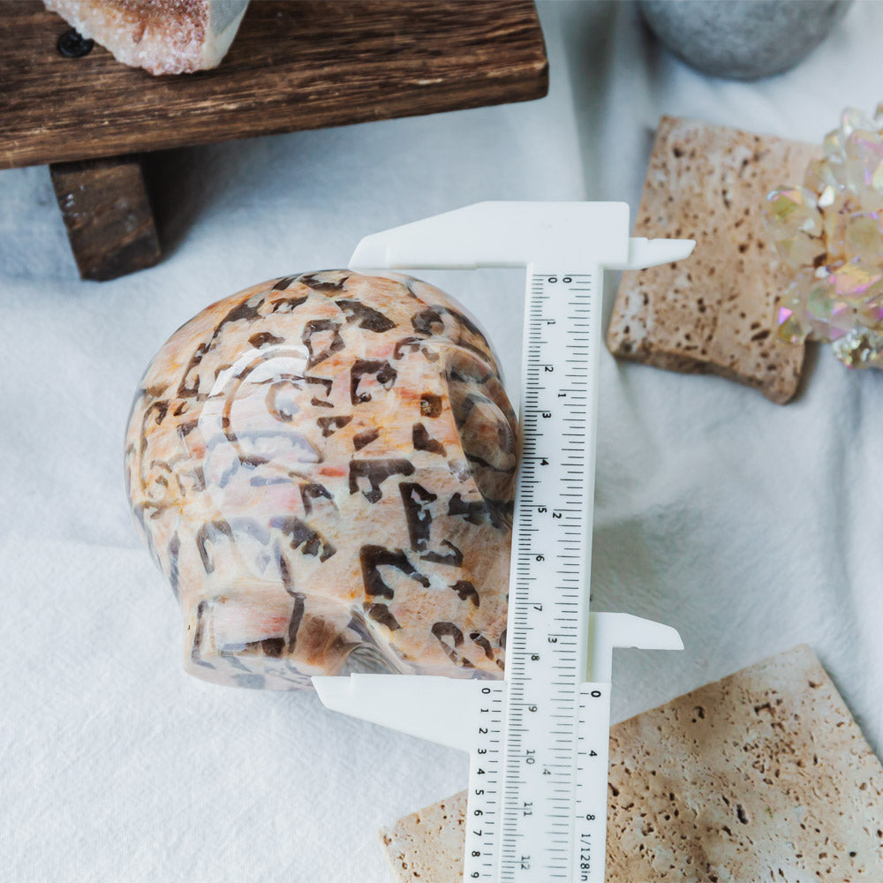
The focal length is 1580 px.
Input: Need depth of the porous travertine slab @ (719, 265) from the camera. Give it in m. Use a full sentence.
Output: The porous travertine slab @ (719, 265) appears at a camera distance of 0.418 meters.
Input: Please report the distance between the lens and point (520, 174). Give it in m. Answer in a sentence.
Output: The distance between the camera and point (520, 174) comes out to 0.436 meters.
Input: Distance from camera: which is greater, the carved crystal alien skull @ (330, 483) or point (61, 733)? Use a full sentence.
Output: Of the carved crystal alien skull @ (330, 483) and point (61, 733), the more remote from the camera is point (61, 733).
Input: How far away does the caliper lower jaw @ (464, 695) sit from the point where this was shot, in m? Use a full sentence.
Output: By my estimate, the caliper lower jaw @ (464, 695) is 0.322 meters from the camera.
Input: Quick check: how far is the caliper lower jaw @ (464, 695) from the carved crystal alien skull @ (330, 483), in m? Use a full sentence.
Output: As the crow flies, the caliper lower jaw @ (464, 695) to the carved crystal alien skull @ (330, 483) is 0.052 meters.
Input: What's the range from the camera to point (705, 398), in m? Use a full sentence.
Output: The estimated depth of point (705, 398) from the camera is 0.416 meters.
